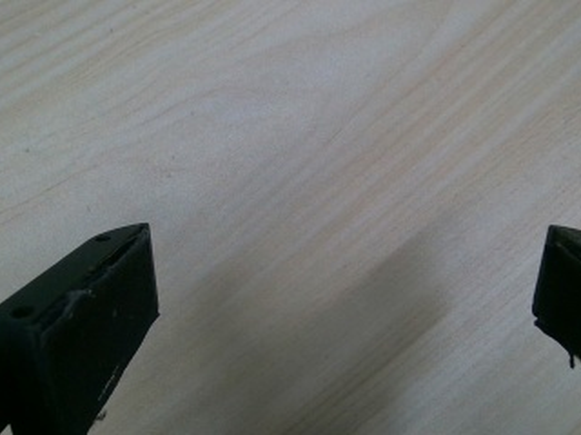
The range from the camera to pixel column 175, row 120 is 0.128 m.
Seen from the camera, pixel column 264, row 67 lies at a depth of 0.131 m.
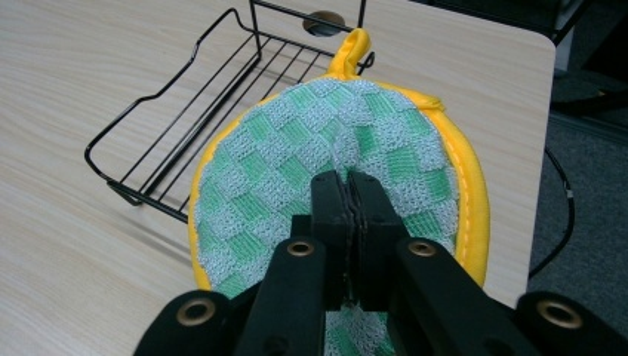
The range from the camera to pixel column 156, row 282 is 0.231 m.
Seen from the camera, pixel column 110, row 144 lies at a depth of 0.294 m.
